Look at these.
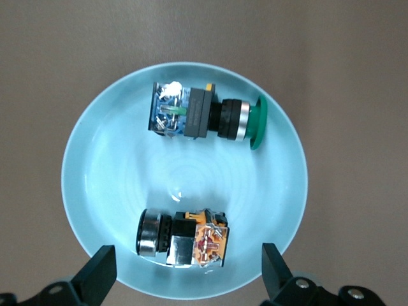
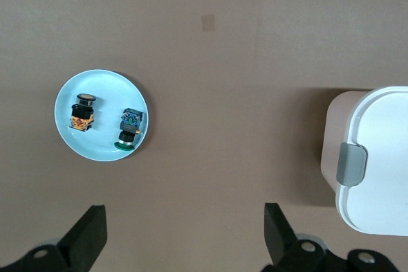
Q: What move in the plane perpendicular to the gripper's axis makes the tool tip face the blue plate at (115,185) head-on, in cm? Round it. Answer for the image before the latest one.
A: Left: 6 cm and up: 3 cm
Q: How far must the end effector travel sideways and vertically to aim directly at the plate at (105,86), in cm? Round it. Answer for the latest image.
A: Left: 19 cm and up: 7 cm
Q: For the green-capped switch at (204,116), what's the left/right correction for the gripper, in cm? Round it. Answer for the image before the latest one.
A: Right: 1 cm
